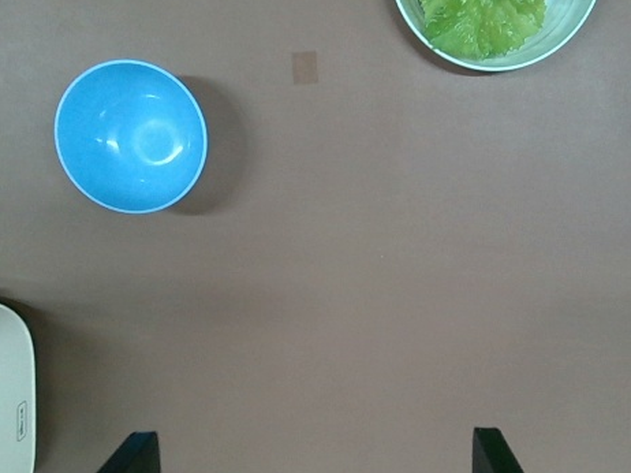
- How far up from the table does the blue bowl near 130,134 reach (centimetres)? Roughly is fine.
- approximately 5 centimeters
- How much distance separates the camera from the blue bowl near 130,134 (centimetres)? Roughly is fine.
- approximately 51 centimeters
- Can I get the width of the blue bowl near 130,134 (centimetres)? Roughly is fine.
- approximately 13 centimeters
